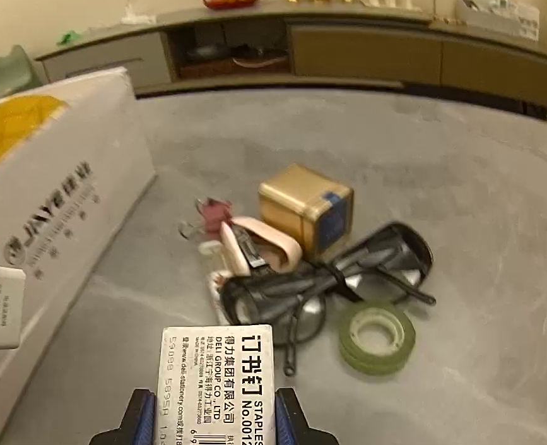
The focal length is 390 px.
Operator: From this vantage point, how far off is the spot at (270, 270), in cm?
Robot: 26cm
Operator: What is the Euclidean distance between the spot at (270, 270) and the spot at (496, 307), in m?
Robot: 0.17m
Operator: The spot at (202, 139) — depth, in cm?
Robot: 45cm
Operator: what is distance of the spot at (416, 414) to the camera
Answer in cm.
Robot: 19cm
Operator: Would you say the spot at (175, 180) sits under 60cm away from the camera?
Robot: Yes
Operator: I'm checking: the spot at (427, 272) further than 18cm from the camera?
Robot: Yes
